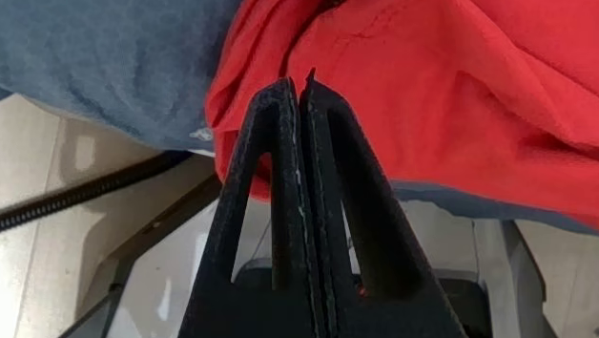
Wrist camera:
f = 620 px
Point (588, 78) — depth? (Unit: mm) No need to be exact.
Approx. 256 mm.
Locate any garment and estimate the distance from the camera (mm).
(537, 10), 237 mm
